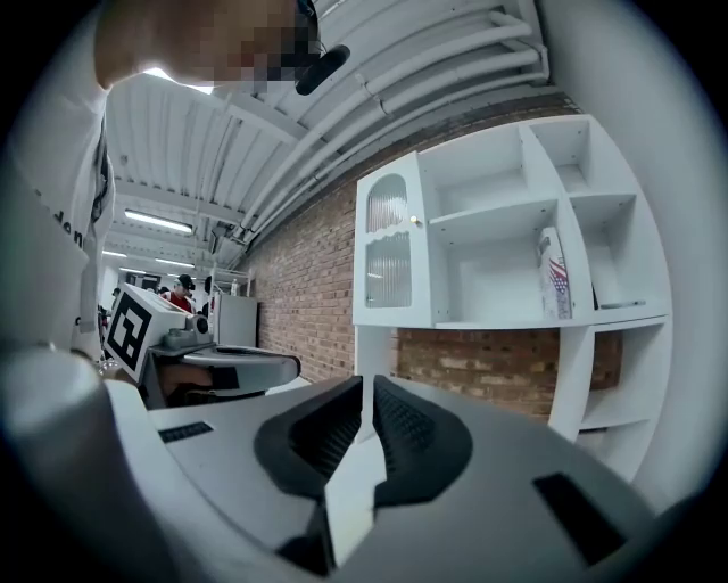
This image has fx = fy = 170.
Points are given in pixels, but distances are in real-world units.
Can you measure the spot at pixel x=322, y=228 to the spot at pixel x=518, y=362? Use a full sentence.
The distance from the spot at pixel x=322, y=228 to the spot at pixel x=518, y=362 is 157 cm.
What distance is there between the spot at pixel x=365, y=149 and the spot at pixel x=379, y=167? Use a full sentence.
Taking depth into account, the spot at pixel x=365, y=149 and the spot at pixel x=379, y=167 are 25 cm apart.
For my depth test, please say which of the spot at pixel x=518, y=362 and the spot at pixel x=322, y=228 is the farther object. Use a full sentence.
When the spot at pixel x=518, y=362 and the spot at pixel x=322, y=228 are compared by camera distance, the farther is the spot at pixel x=322, y=228.
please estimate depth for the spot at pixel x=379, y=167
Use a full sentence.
Measured from the camera, the spot at pixel x=379, y=167 is 110 cm away.
